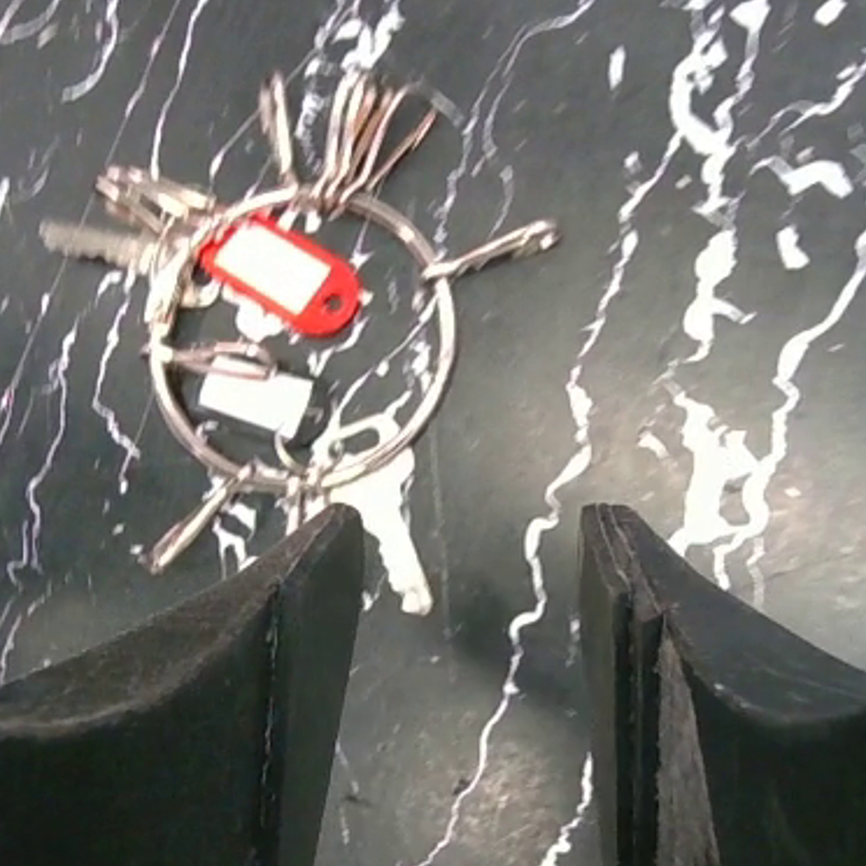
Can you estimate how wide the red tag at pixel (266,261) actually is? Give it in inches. I'd estimate 0.9 inches.
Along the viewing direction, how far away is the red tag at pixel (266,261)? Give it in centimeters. Estimated at 25.1 centimeters.
